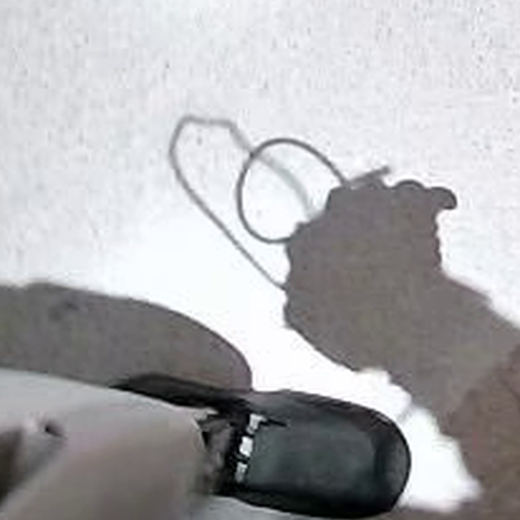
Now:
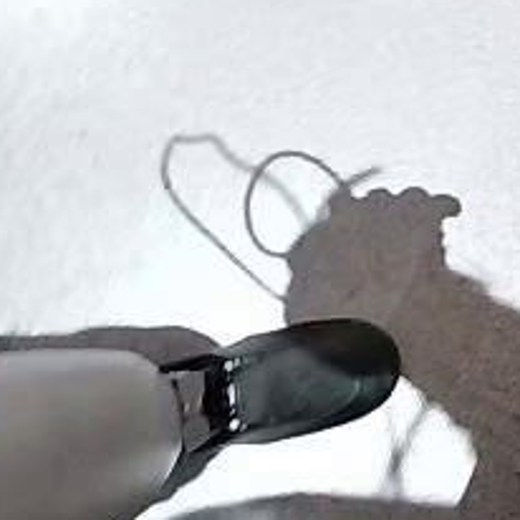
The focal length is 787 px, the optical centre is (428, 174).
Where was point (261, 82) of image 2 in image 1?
[375, 149]
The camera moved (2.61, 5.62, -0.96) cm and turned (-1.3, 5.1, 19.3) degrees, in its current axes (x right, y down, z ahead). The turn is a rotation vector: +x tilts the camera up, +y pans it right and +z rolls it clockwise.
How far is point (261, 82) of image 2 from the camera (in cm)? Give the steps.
In image 1: (375, 149)
Lens distortion: small
Without the rotation = (375, 149) rotated by (1.3, -5.1, -19.3) degrees = (297, 162)
Parallax in y = 162 - 82 = 80 px
Pixels from centre = 162 - 174 = -12 px
Depth = (focal length · move down - pixels from centre · move ahead) / parallax = (787 · 5.62 - (-12) · (-0.96)) / 80 = (4422.94 - 11.52) / 80 = 4411.42 / 80 = 55.1 cm
